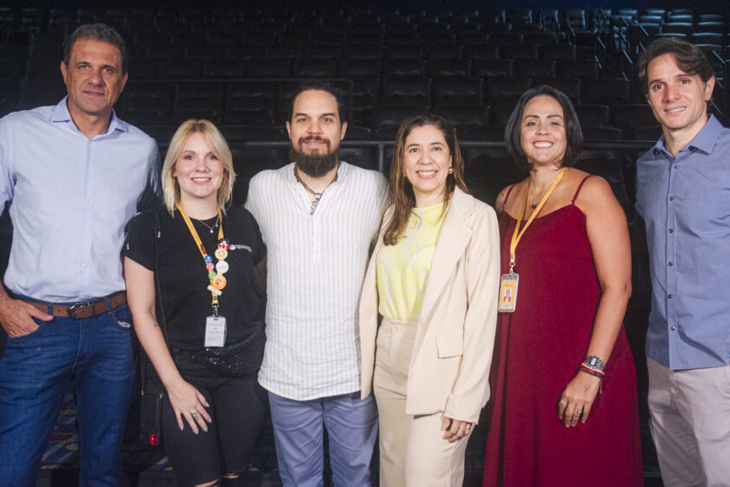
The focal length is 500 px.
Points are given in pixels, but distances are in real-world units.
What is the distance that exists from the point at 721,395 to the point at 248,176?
2.80 meters

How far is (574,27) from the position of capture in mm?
8834

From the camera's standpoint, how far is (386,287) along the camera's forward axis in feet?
4.95

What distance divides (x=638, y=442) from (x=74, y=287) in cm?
179

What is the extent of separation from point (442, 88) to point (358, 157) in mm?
2071

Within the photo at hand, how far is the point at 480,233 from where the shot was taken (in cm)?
140

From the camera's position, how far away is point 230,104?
5.19 meters

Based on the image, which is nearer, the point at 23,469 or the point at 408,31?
the point at 23,469

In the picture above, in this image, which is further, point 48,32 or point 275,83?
point 48,32

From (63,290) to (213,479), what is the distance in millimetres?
742

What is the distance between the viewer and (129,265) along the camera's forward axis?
151 cm

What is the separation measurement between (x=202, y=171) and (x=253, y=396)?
0.71 meters

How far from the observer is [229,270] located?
154cm

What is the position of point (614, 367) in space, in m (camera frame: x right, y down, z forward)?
(0.73, 0.36, 1.44)

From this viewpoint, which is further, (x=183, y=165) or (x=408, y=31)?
(x=408, y=31)

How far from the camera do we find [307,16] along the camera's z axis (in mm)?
9058

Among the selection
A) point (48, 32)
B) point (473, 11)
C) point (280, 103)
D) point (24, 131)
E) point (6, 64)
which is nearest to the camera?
point (24, 131)

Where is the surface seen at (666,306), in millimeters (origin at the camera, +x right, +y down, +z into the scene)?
(900, 187, 1466)

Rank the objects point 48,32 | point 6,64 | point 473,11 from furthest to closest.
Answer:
1. point 473,11
2. point 48,32
3. point 6,64

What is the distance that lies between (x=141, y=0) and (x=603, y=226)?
11200 millimetres

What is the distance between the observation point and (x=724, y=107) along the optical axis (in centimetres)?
414

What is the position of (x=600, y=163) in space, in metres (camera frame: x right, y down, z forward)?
(1.59, -0.54, 3.29)

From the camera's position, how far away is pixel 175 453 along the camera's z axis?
153 cm
